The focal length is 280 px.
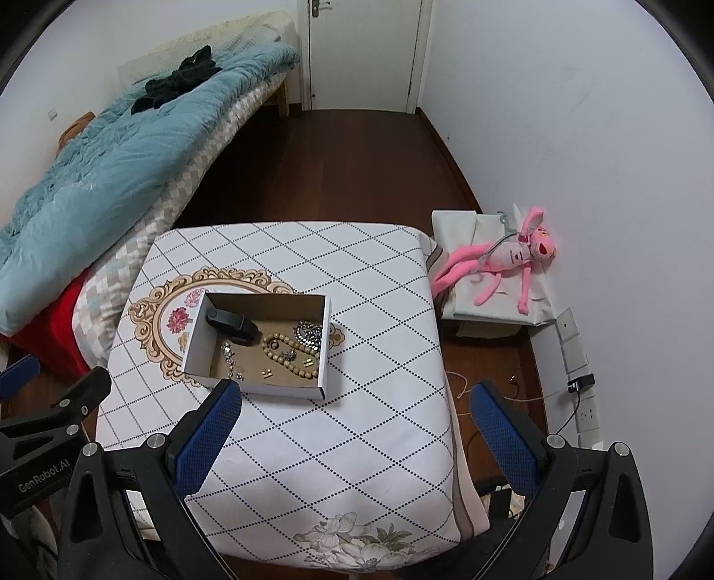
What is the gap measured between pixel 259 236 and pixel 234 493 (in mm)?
435

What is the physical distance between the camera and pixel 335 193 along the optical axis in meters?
1.243

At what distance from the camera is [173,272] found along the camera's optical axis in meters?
0.443

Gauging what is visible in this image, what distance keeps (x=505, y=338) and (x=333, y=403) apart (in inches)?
30.54

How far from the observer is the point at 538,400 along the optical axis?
27.74 inches

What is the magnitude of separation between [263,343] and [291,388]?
10.8cm

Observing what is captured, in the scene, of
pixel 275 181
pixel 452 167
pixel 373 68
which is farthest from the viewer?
pixel 373 68

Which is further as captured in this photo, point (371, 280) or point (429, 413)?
point (371, 280)

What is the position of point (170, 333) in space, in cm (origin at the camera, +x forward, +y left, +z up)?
(38.1, 30.6, -5.0)

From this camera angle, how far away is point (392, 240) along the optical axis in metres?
0.496

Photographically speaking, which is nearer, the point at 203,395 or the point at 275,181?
the point at 203,395

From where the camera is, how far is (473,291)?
751 millimetres

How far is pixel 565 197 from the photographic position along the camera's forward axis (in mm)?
568

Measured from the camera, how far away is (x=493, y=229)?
85.3cm

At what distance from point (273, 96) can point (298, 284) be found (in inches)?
82.05

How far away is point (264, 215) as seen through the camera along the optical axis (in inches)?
45.43

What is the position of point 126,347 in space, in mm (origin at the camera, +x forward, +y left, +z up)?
(358, 405, -78)

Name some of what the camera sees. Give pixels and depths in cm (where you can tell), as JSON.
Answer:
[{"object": "tan bead bracelet", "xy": [290, 354]}, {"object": "pink plush toy", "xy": [504, 263], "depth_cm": 75.2}, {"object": "white cardboard box", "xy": [277, 389], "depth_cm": 30.3}, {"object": "table", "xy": [357, 446], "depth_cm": 31.8}, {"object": "blue quilt", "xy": [89, 169]}, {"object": "black case", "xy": [232, 324], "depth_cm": 34.3}]
